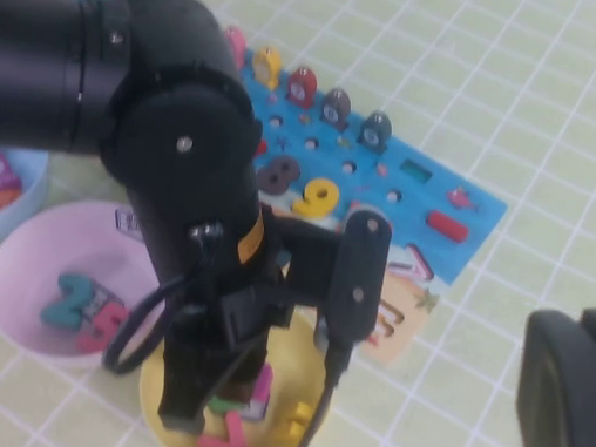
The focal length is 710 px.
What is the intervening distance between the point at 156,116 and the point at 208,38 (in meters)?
0.040

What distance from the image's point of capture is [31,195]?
515 millimetres

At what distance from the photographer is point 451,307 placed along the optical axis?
0.524 meters

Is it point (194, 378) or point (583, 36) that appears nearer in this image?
point (194, 378)

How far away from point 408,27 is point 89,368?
431 millimetres

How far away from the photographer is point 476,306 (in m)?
0.525

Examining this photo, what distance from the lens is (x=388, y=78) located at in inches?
25.54

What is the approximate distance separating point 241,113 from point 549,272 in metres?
0.358

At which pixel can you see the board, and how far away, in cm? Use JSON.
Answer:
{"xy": [454, 214], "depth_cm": 56.4}

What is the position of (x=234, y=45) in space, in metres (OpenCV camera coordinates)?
(-0.054, -0.152, 0.606)

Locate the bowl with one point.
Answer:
(155,404)

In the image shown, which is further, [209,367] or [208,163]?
[209,367]

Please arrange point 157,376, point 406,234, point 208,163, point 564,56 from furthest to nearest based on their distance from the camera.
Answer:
point 564,56 > point 406,234 > point 157,376 > point 208,163

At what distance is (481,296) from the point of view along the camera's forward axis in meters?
0.531

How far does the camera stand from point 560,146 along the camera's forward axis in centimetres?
61.5

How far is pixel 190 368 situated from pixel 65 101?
0.535 ft

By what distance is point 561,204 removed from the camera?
58.1cm

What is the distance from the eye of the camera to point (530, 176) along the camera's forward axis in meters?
0.595

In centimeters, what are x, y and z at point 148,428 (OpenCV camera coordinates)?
(-9.7, 13.4, 46.4)
